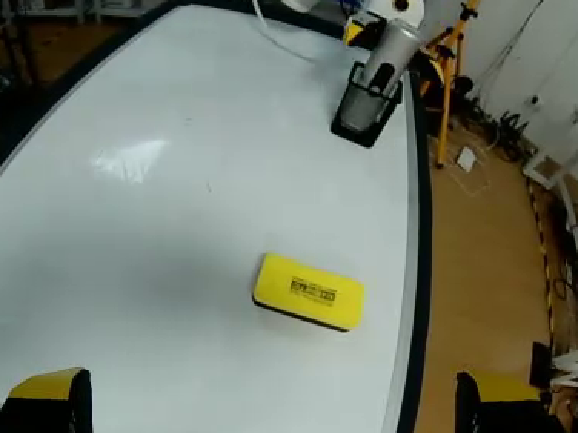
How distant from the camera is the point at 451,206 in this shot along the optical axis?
5.308 feet

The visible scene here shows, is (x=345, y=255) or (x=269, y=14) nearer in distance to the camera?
(x=345, y=255)

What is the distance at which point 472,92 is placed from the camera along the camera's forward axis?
2.244m

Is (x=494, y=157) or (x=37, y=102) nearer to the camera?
(x=37, y=102)

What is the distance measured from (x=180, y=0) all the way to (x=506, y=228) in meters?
1.977

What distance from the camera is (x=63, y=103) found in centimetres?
41.2

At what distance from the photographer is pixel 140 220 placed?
33.6 cm

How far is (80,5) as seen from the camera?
1.867 metres

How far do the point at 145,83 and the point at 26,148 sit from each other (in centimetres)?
22.0

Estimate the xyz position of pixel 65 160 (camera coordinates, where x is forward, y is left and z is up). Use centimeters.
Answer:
(35.7, 29.9, 8.1)

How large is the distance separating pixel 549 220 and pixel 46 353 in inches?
106.13

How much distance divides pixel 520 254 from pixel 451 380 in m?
0.973

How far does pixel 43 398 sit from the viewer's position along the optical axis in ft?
0.181

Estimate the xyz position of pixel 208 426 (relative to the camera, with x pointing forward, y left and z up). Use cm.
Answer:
(23.9, 7.1, -18.7)

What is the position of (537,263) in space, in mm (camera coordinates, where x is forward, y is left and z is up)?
(1573, -1556, -262)

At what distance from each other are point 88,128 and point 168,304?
29.5 centimetres

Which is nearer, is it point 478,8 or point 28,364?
point 28,364

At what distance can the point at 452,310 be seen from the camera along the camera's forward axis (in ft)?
4.176

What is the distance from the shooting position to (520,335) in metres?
1.271

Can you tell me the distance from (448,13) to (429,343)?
2.146 m

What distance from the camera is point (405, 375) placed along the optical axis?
0.304 m

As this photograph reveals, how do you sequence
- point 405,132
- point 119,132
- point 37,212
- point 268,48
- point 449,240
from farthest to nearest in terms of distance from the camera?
point 449,240 → point 268,48 → point 405,132 → point 119,132 → point 37,212

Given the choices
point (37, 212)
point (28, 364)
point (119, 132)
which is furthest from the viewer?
point (119, 132)
